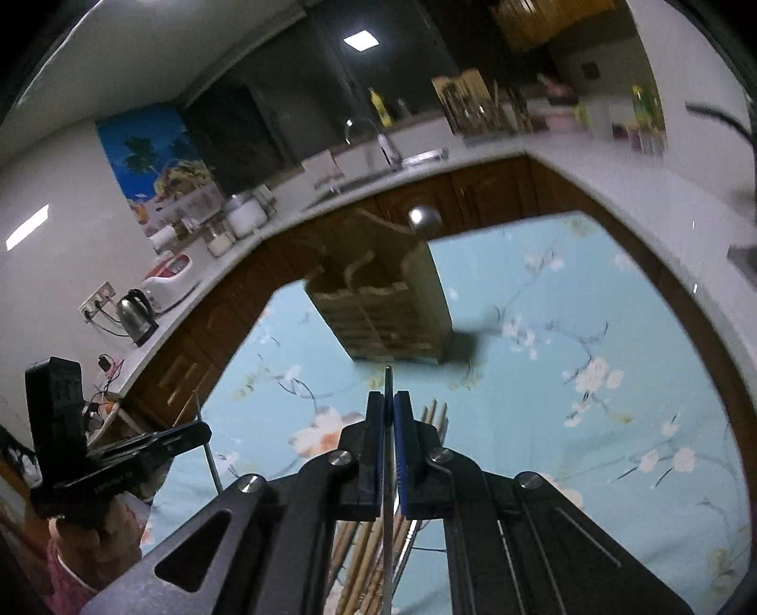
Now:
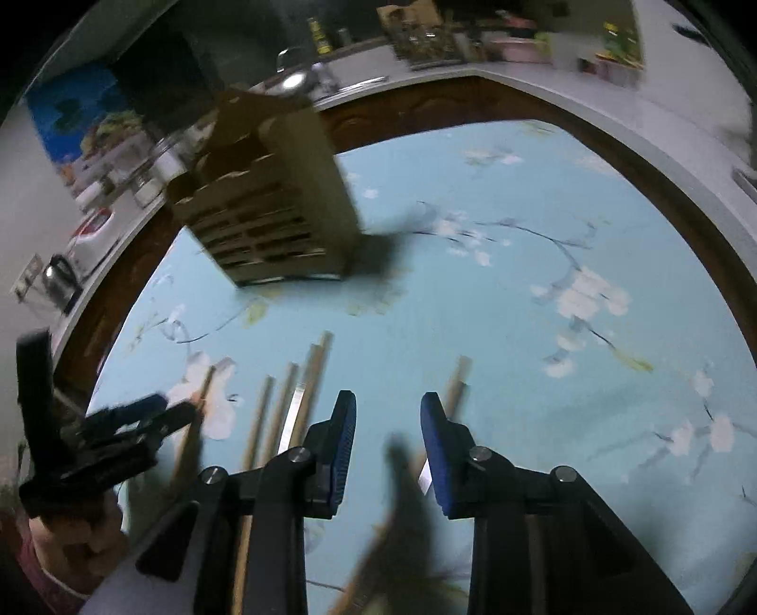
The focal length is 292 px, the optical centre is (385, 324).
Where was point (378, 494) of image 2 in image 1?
hidden
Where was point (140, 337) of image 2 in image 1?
[251, 386]
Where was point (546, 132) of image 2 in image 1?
[585, 232]
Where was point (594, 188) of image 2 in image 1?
[615, 289]
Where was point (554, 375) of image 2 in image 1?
[569, 426]
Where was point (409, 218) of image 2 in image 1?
[485, 321]
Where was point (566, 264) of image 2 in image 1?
[586, 357]
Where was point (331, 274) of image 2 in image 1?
[432, 359]
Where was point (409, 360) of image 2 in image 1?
[487, 418]
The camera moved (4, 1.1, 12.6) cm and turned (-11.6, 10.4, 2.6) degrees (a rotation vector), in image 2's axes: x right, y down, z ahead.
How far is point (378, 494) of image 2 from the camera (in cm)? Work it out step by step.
Match in image 1: hidden, so can't triangulate
Depth by eye: about 13.1 cm
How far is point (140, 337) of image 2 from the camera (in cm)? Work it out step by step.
Match in image 1: (251, 386)
Lens distortion: too large to triangulate
Depth by eye: about 31.5 cm
